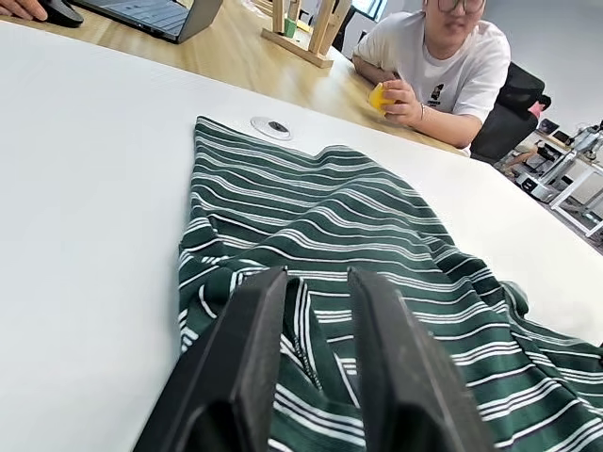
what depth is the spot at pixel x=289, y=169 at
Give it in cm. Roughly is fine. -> 30 cm.
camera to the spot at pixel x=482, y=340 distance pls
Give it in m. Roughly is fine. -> 0.20 m.
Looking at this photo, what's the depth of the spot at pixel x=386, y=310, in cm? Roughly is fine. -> 7 cm.
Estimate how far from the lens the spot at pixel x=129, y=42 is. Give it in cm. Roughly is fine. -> 39 cm.
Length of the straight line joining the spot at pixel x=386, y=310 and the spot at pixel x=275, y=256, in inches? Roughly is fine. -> 5 in.
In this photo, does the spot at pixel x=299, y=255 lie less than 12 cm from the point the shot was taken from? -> No.
